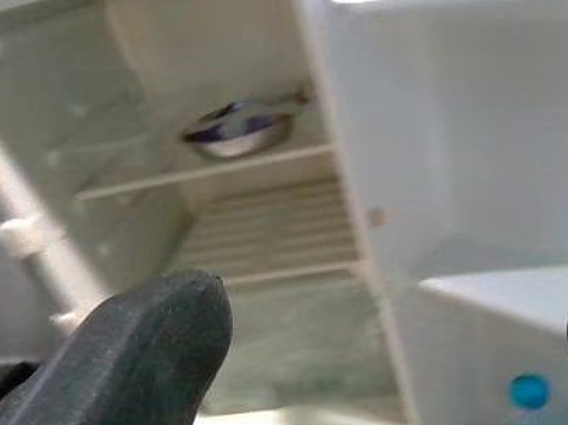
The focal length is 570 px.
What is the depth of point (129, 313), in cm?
7.4
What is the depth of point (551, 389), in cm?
48.6
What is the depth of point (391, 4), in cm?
31.6
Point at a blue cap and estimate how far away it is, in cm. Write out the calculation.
Location: (528, 389)
Edges: (509, 392), (549, 392)
Apparent size = 549 − 509 = 40 px
True size ≈ 3.2 cm
Distance from the camera = focal length × true size ÷ apparent size = 570 × 3.2 ÷ 40 = 45.6 cm
